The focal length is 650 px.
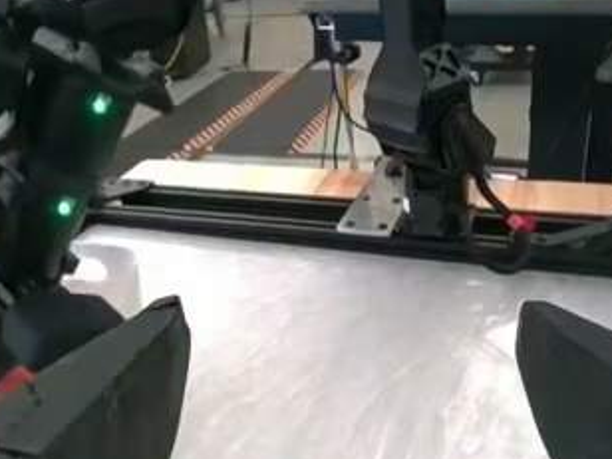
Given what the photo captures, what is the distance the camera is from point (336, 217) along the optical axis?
63.8 cm

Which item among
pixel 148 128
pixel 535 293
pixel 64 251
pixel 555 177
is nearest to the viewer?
pixel 64 251

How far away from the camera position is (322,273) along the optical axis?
1.840 feet

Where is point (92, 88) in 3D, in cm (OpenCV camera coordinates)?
(-10.6, -7.0, 31.4)

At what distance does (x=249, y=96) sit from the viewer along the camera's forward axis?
3732 mm

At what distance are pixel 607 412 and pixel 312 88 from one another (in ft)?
12.253

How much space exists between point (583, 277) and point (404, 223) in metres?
0.158

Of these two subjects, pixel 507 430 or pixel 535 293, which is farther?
pixel 535 293

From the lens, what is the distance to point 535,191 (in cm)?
64.6

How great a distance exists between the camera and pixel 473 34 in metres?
0.861

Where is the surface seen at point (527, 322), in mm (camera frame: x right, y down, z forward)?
(36, 15, 104)

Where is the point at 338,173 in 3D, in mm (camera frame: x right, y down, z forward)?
(36, -63, 727)

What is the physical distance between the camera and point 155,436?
8.9cm

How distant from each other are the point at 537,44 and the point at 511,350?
524 millimetres

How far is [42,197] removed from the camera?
0.328 metres

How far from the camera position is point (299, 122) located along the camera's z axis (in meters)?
3.233

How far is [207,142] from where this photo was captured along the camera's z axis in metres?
3.137

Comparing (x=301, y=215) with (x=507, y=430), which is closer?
(x=507, y=430)

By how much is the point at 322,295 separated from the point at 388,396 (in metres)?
0.129

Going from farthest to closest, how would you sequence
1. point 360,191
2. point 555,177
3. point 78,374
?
1. point 555,177
2. point 360,191
3. point 78,374

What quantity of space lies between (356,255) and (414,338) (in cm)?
12.8

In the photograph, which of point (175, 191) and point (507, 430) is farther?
point (175, 191)

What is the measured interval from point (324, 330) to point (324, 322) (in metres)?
0.011
